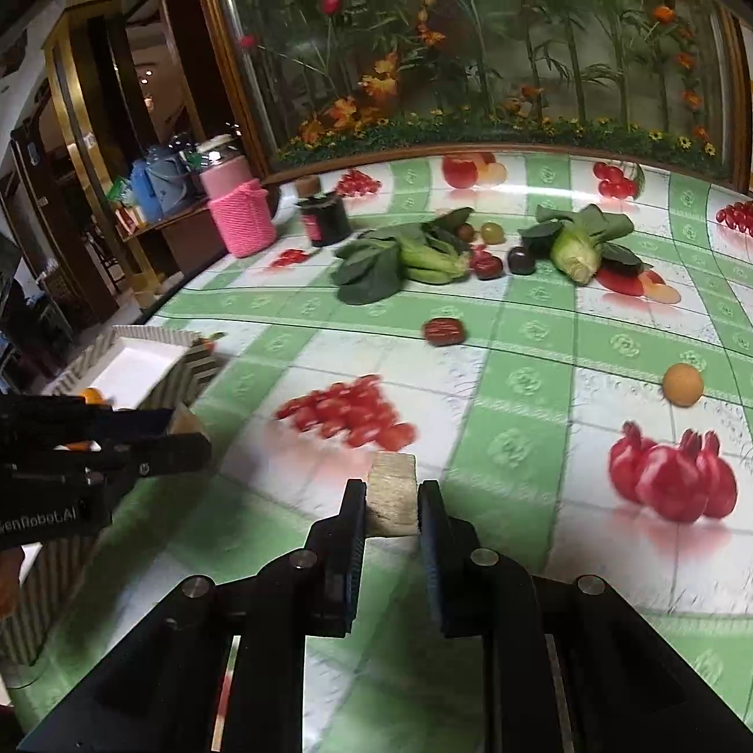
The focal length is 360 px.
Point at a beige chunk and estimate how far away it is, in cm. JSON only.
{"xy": [391, 479], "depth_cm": 10.9}
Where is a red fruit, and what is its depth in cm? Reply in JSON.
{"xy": [671, 487], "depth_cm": 13.8}
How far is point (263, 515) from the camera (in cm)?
17.7
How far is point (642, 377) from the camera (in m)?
0.188
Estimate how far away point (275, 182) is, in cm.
118.4
